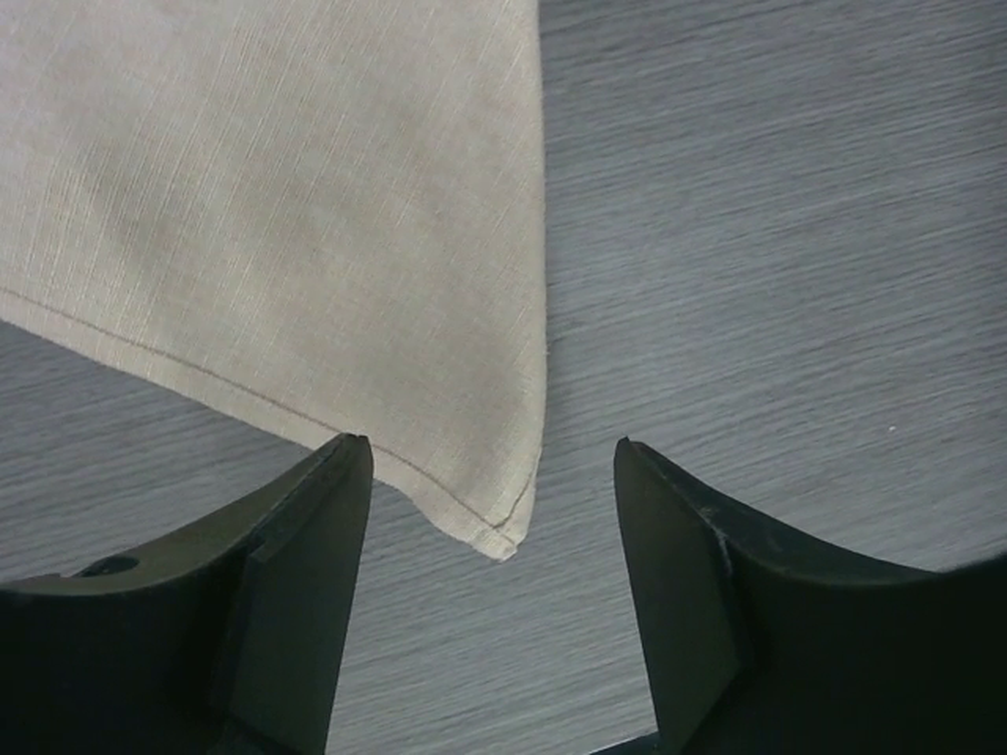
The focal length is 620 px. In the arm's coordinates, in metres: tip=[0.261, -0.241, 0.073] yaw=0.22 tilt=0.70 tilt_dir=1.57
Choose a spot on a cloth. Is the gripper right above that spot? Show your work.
Cloth: pixel (271, 205)
Going straight down, the gripper lands at: (460, 402)
Error right in the picture ~ -0.055 m
Error up in the picture ~ 0.061 m
Picture right, in the arm's axes = (cos(yaw), sin(yaw)) = (cos(0.22), sin(0.22)) = (0.976, 0.218)
Picture up, in the arm's axes = (-sin(yaw), cos(yaw)) = (-0.218, 0.976)
Move = error right * picture right + error up * picture up = -0.055 * (0.976, 0.218) + 0.061 * (-0.218, 0.976) = (-0.067, 0.048) m
New position = tip + move = (0.261, -0.241) + (-0.067, 0.048) = (0.194, -0.193) m
Distance to move = sqrt((-0.067)**2 + 0.048**2) = 0.082 m
Lined up (within 0.02 m)? 0.082 >= 0.02, so no
